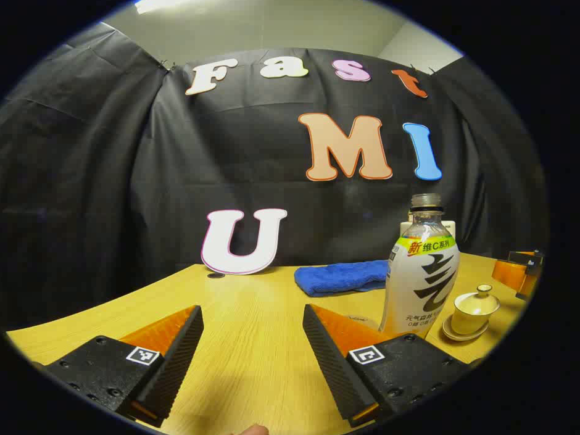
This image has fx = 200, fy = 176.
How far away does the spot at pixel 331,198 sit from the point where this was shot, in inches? About 28.7 in.
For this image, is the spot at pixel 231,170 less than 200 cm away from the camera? Yes.
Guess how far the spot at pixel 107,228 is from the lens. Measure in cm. About 48.6 cm.
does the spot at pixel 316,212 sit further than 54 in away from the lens No.
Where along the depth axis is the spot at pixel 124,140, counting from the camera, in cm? About 52.7 cm.
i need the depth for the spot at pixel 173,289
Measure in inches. About 14.8 in.
